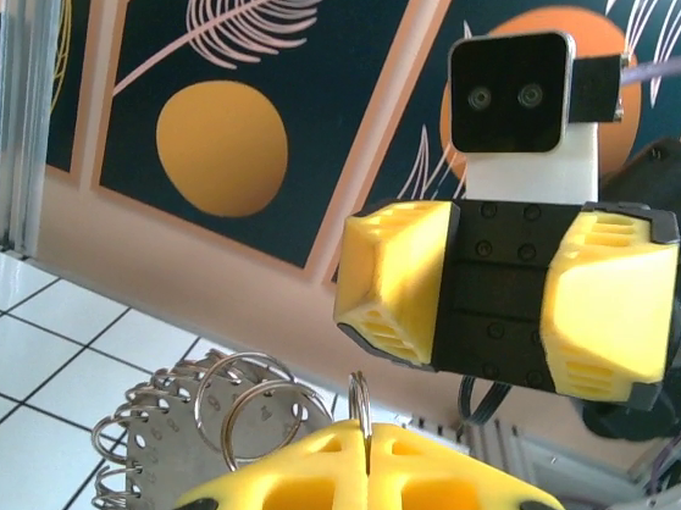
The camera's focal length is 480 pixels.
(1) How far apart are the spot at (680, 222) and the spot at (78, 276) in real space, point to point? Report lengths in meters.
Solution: 0.77 m
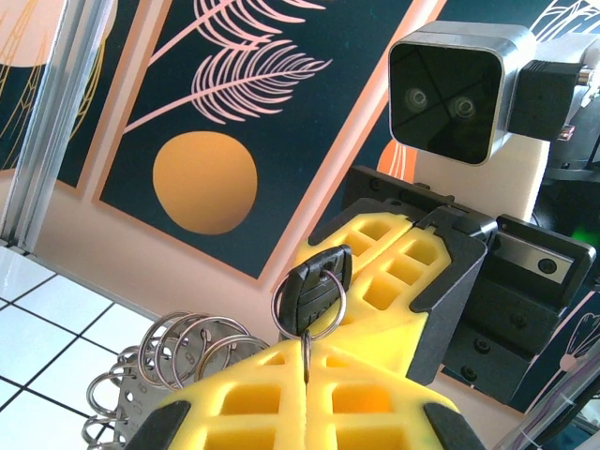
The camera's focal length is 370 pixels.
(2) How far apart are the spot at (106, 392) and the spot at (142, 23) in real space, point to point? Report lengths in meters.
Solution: 0.52 m
